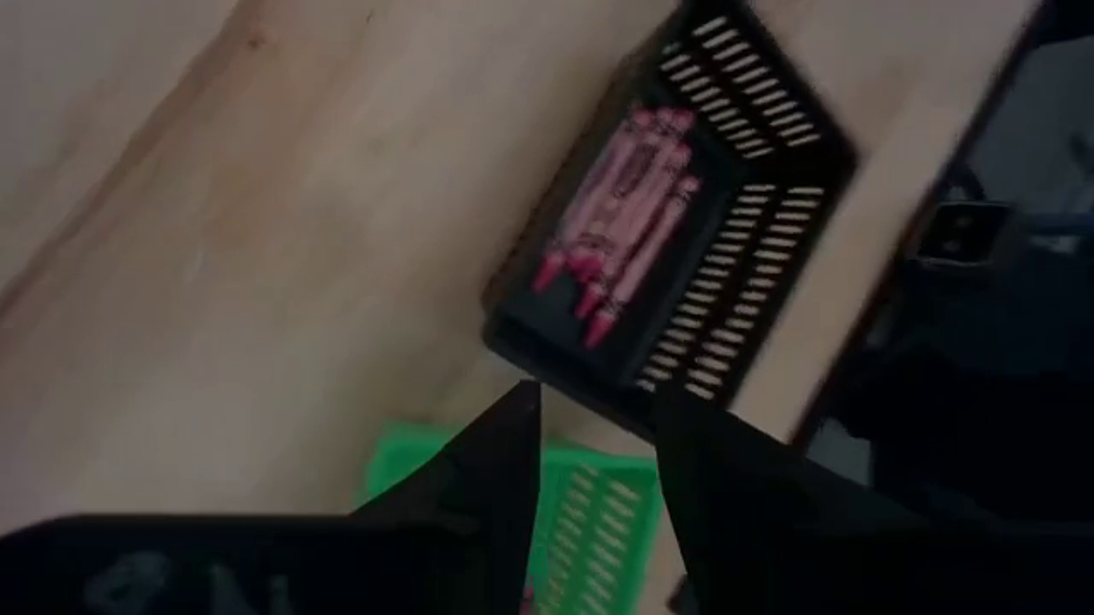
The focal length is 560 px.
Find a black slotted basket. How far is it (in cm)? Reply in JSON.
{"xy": [752, 240], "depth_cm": 25.4}
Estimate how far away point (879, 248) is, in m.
0.337
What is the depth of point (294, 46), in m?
0.186
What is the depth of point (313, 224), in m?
0.197
